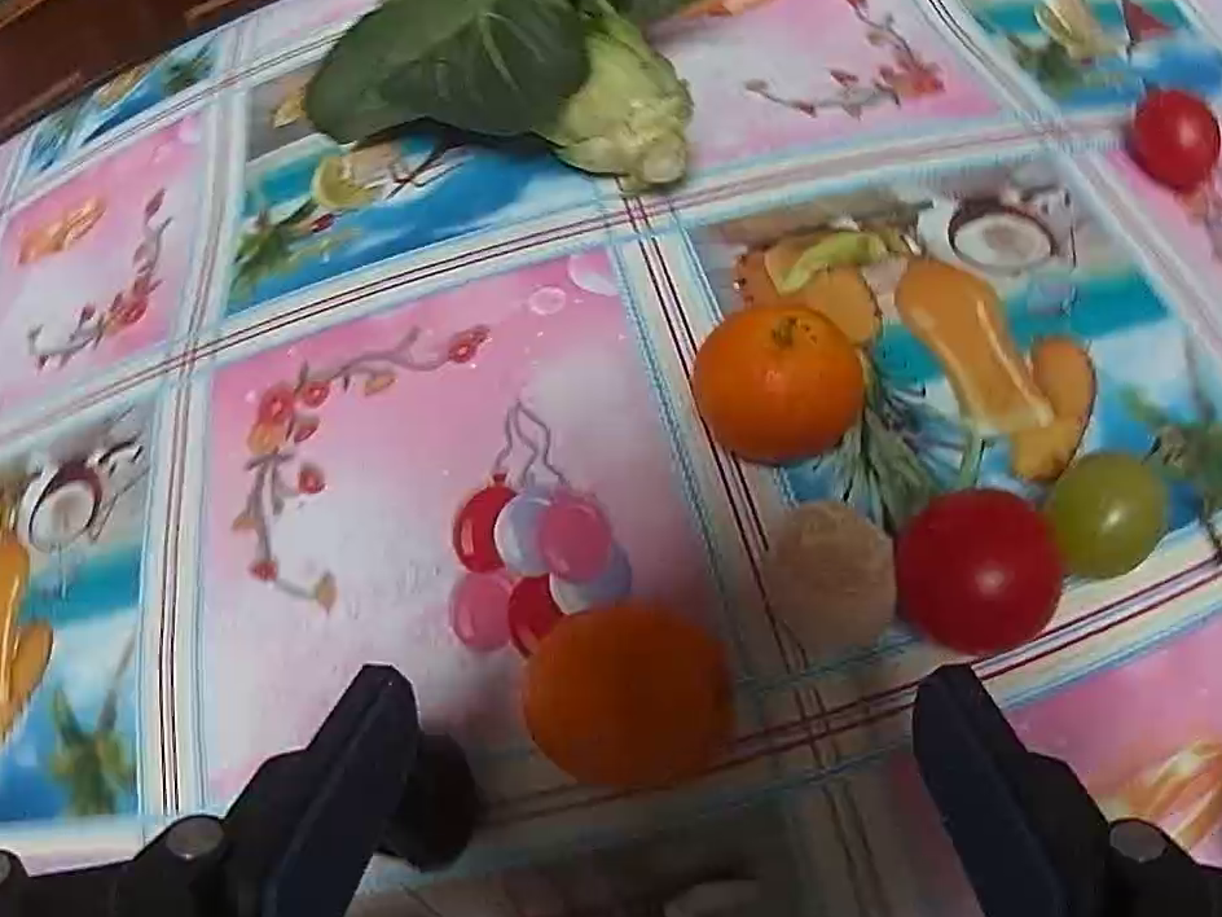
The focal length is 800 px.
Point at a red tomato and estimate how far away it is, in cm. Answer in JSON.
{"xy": [979, 570], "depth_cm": 12.7}
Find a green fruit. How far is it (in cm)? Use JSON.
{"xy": [1104, 514], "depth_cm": 13.5}
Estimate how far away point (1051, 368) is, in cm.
17.6
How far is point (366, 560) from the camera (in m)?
0.169
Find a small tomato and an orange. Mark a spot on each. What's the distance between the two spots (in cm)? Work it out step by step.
Small tomato: pixel (1176, 139), depth ≈ 19.2 cm
Orange: pixel (629, 693), depth ≈ 11.6 cm
Offset across the image ≈ 21.0 cm
Depth offset = 19.2 - 11.6 = 7.6 cm
Straight-line distance = sqrt(offset across the image^2 + depth offset^2) = sqrt(21.0^2 + 7.6^2) = 22.3 cm
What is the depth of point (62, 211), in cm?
25.9
